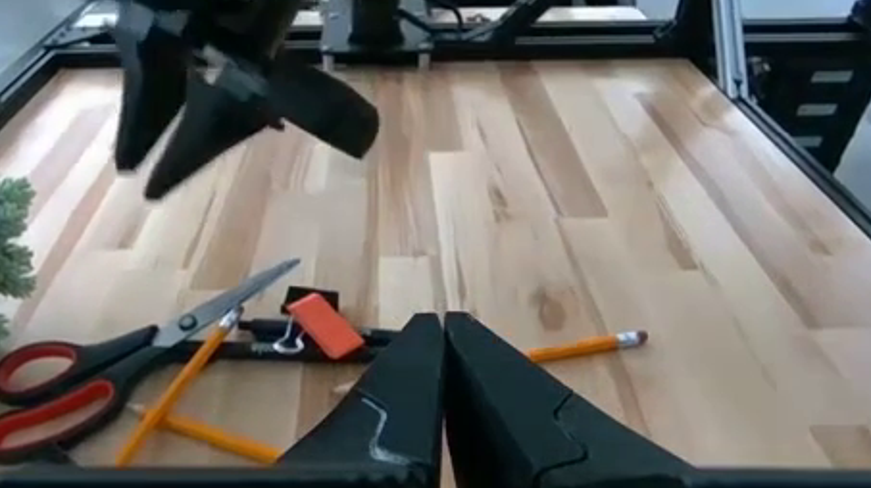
Along the approach vector, what's the offset from the TCP to the scissors seen at <112, 364> in m? Digits only. -> 0.21
Is the scissors seen at <112, 364> left or right of the gripper, and by how much in m? -> left 0.17
